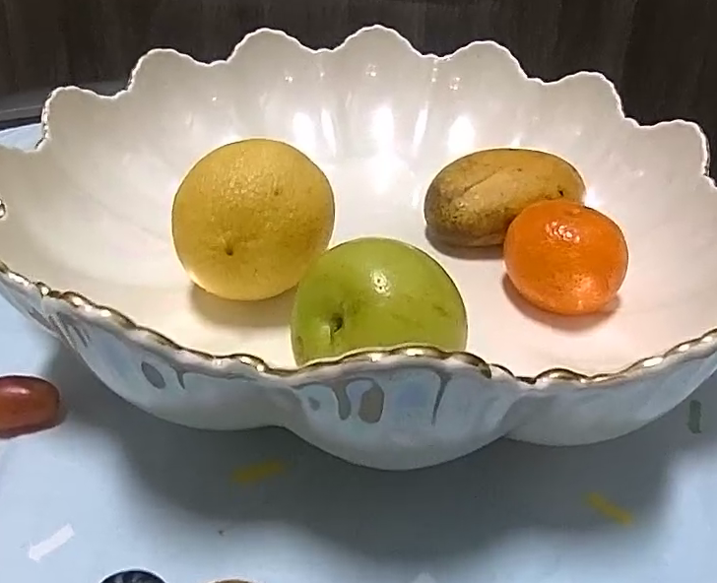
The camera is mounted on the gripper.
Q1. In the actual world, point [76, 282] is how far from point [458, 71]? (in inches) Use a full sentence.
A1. From point [76, 282] to point [458, 71] it is 9.2 inches.

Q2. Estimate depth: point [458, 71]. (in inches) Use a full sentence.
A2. From where the picture was taken, point [458, 71] is about 12.7 inches away.

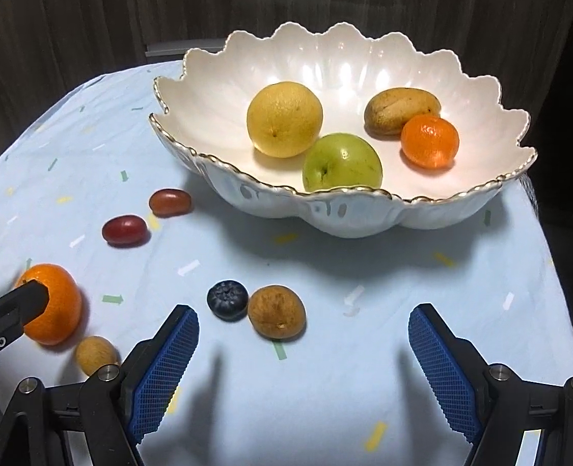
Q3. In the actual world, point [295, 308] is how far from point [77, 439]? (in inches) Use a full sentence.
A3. From point [295, 308] to point [77, 439] it is 5.5 inches.

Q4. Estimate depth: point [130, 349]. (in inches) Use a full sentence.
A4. From where the picture was taken, point [130, 349] is about 5.8 inches away.

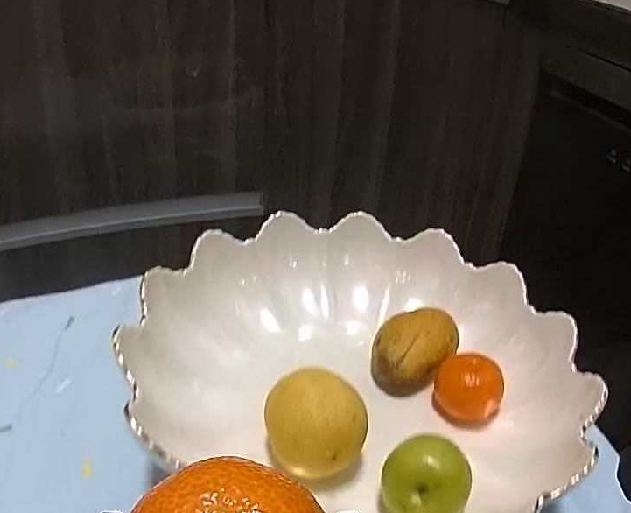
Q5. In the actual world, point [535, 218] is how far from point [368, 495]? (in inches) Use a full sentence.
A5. From point [535, 218] to point [368, 495] it is 25.3 inches.

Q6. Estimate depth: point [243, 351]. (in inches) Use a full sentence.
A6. From where the picture was taken, point [243, 351] is about 14.4 inches away.

